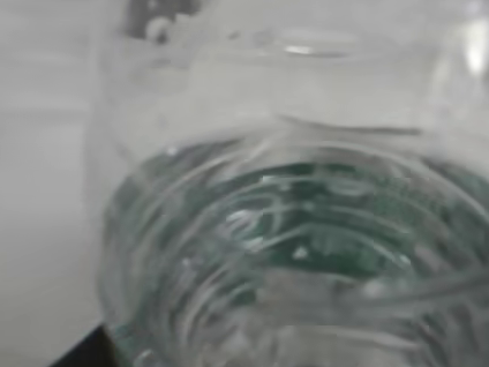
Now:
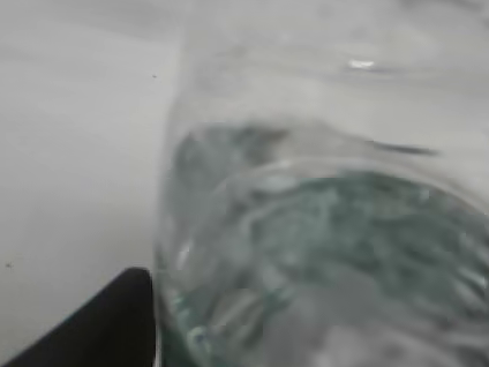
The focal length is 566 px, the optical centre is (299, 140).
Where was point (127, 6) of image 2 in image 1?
[62, 12]
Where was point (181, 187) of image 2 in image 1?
[123, 192]
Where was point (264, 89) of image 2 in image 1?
[208, 82]
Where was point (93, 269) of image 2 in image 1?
[33, 287]
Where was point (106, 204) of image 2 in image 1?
[45, 219]
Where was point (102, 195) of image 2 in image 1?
[40, 210]
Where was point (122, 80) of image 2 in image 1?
[59, 89]
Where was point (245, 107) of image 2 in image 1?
[188, 103]
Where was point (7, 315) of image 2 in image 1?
out of view
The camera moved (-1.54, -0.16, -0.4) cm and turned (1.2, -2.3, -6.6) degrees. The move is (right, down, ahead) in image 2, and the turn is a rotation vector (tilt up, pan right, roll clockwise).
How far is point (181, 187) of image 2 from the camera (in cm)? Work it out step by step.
Match in image 1: (123, 192)
Lens distortion: small
Corrected for the turn = (123, 192) rotated by (-1.2, 2.3, 6.6) degrees = (142, 184)
Shift in x = 142 - 181 = -39 px
Pixels from centre = 142 - 299 = -157 px
Depth = (focal length * move right - pixels from centre * move ahead) / shift = (566 * (-1.54) - (-157) * (-0.4)) / (-39) = (-871.64 - 62.8) / (-39) = -934.44 / (-39) = 24.0 cm
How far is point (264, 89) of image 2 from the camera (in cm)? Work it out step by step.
Match in image 1: (208, 82)
Lens distortion: small
Corrected for the turn = (208, 82) rotated by (-1.2, 2.3, 6.6) degrees = (238, 86)
Shift in x = 238 - 264 = -26 px
Pixels from centre = 238 - 299 = -61 px
Depth = (focal length * move right - pixels from centre * move ahead) / shift = (566 * (-1.54) - (-61) * (-0.4)) / (-26) = (-871.64 - 24.4) / (-26) = -896.04 / (-26) = 34.5 cm
